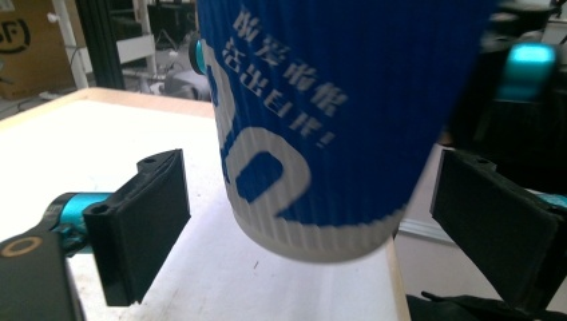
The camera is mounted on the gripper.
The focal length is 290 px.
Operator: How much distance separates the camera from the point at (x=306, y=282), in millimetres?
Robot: 232 mm
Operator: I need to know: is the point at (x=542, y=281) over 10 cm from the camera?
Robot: No
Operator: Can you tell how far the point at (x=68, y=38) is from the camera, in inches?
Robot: 69 in
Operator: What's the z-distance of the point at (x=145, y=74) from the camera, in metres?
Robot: 2.53 m
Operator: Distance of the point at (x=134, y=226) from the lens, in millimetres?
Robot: 70 mm
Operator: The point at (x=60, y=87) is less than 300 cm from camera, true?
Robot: Yes
